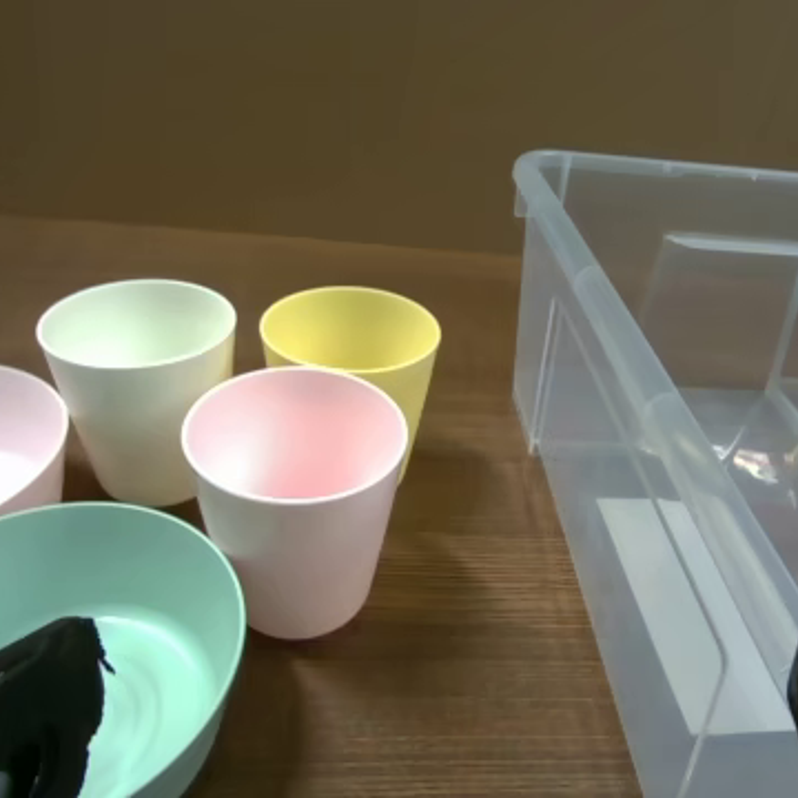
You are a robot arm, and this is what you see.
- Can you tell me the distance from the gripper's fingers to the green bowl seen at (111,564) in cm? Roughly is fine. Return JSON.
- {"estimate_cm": 21}
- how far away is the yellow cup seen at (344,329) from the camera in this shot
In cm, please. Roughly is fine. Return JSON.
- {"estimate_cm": 34}
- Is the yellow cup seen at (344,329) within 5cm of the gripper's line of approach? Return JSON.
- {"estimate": false}
